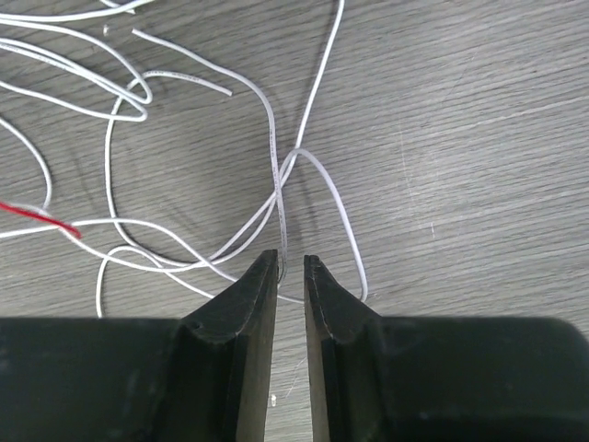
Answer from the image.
Q1. What's the distance to the surface at <463, 30> from the camera position in centimetres? Format: JSON
A1. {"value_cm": 13.8}

Q2. Compared with the surface at <227, 155>, is the surface at <322, 419> farther from the camera? Format: JSON
A2. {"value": false}

Q3. What depth does the camera see the surface at <317, 117> at in centimetres? Format: JSON
A3. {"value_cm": 15.0}

Q4. How much distance separates the camera from the surface at <291, 245> in centimetres? Format: JSON
A4. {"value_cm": 16.8}

Q5. I wonder if the surface at <109, 224> is further away from the camera than the surface at <323, 295>. Format: JSON
A5. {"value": true}

